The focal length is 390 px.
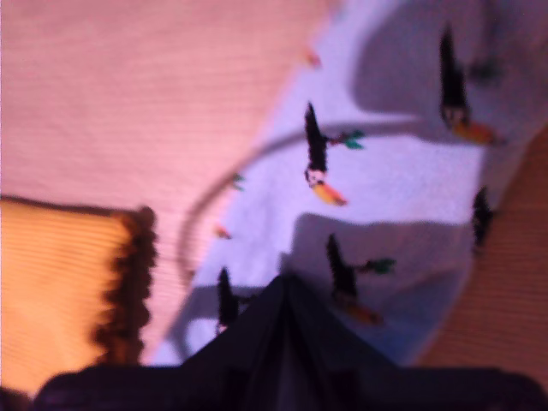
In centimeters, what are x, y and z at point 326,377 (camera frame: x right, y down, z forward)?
(0.9, 3.2, 7.4)

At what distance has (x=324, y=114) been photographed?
0.401 ft

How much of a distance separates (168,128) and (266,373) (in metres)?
0.092

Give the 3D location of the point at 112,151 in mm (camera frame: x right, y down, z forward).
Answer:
(-63, -21, 146)

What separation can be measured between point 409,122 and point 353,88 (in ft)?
0.065

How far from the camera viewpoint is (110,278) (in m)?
0.133

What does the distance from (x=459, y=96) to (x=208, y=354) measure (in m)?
0.097

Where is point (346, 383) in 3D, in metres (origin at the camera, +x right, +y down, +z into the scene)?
(0.010, 0.027, 0.061)

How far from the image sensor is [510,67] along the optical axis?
0.110 metres

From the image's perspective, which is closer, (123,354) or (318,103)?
(318,103)

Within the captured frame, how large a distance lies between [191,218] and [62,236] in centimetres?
4.7

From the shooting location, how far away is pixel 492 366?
0.122 metres

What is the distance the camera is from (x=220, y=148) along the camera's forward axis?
5.41 inches

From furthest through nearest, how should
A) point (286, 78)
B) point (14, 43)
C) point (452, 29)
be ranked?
point (14, 43), point (286, 78), point (452, 29)

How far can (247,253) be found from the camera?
0.132 m

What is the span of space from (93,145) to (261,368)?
0.358 feet

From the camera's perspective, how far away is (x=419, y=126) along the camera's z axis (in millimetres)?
115

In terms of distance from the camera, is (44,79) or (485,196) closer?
(485,196)

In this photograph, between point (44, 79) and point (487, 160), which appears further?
point (44, 79)

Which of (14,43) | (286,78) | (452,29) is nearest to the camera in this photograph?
(452,29)

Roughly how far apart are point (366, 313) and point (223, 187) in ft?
0.212

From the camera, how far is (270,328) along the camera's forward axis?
95mm

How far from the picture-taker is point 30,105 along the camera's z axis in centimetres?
15.2
